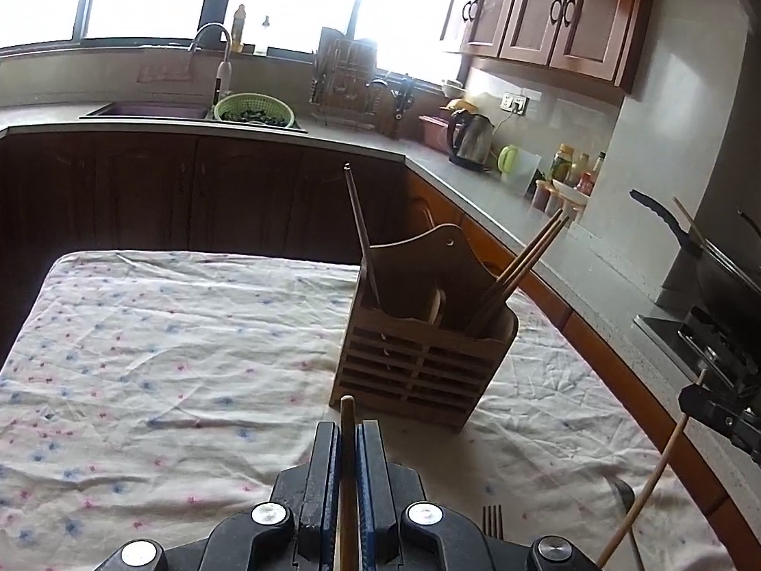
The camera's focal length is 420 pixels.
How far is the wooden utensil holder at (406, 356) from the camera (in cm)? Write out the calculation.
Actual size ≈ 19.1 cm
Opposite edges: (411, 416), (456, 225)
Size in the image = √((456 − 411)² + (416 − 225)²) = 196 px
Depth = focal length × actual size ÷ size in the image = 420 × 19.1 ÷ 196 = 40.9 cm
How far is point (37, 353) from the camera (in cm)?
36.3
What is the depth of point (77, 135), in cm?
108.1
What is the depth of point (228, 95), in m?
1.52
